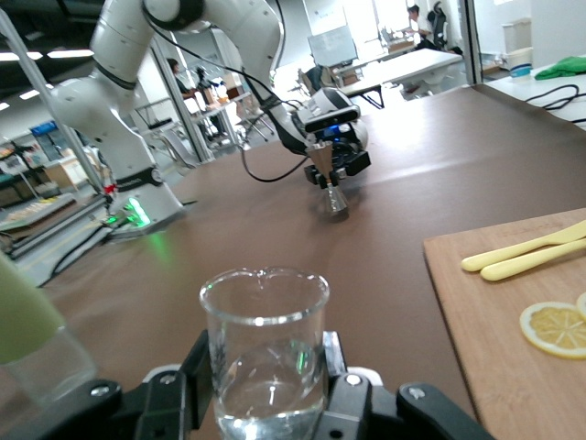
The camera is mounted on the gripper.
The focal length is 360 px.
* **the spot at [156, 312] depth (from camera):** 55.0 centimetres.
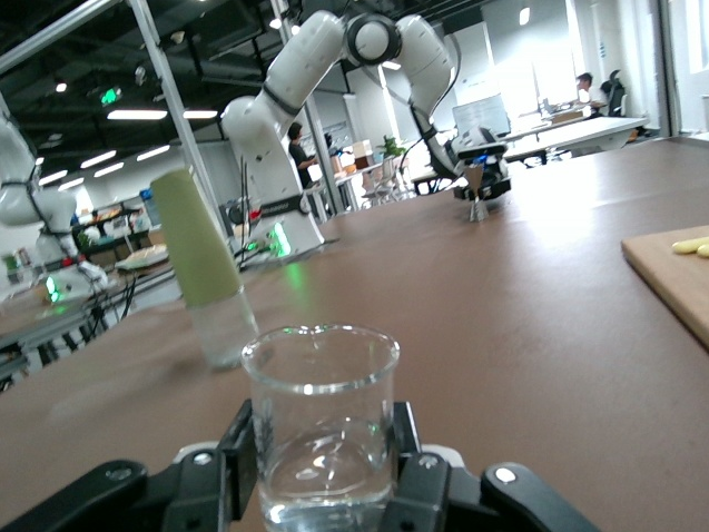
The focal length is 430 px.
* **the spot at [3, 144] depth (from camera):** 138.9 centimetres.
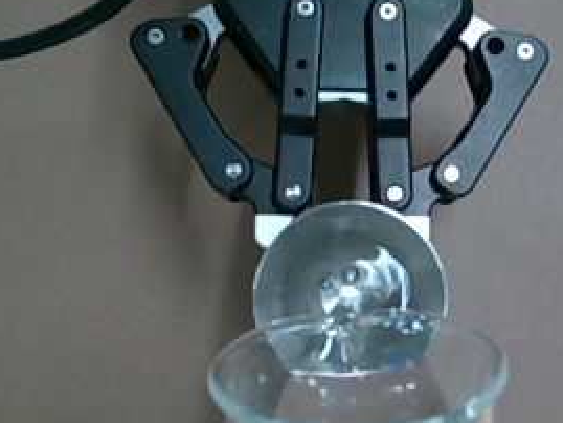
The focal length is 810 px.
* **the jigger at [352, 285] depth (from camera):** 21.0 centimetres.
